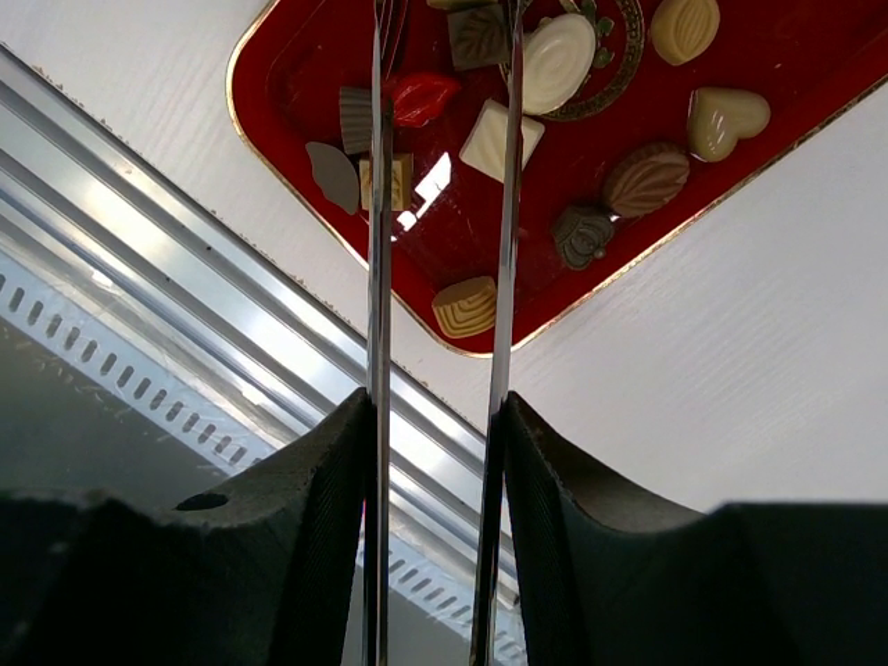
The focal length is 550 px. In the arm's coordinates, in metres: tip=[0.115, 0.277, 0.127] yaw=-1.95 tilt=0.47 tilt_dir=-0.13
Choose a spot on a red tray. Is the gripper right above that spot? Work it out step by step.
Red tray: pixel (820, 50)
Spot straight below the gripper: (468, 282)
Gap right in the picture ~ 0.128 m
Gap up in the picture ~ 0.092 m
Picture right, in the arm's axes = (cos(yaw), sin(yaw)) = (cos(-1.95), sin(-1.95)) = (-0.370, -0.929)
Picture up, in the arm's axes = (-sin(yaw), cos(yaw)) = (0.929, -0.370)
Move = gap right * picture right + gap up * picture up = 0.128 * (-0.370, -0.929) + 0.092 * (0.929, -0.370) = (0.038, -0.153) m
New position = tip + move = (0.115, 0.277) + (0.038, -0.153) = (0.153, 0.124) m
Length of the move = sqrt(0.038**2 + (-0.153)**2) = 0.158 m
Lined up (within 0.02 m)? 0.158 >= 0.02, so no
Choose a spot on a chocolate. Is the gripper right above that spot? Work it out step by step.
Chocolate: pixel (498, 139)
Spot straight below the gripper: (468, 282)
Gap right in the picture ~ 0.011 m
Gap up in the picture ~ 0.059 m
Picture right, in the arm's axes = (cos(yaw), sin(yaw)) = (cos(-1.95), sin(-1.95)) = (-0.370, -0.929)
Picture up, in the arm's axes = (-sin(yaw), cos(yaw)) = (0.929, -0.370)
Move = gap right * picture right + gap up * picture up = 0.011 * (-0.370, -0.929) + 0.059 * (0.929, -0.370) = (0.051, -0.032) m
New position = tip + move = (0.115, 0.277) + (0.051, -0.032) = (0.166, 0.245) m
Length of the move = sqrt(0.051**2 + (-0.032)**2) = 0.060 m
Lined up (within 0.02 m)? 0.060 >= 0.02, so no
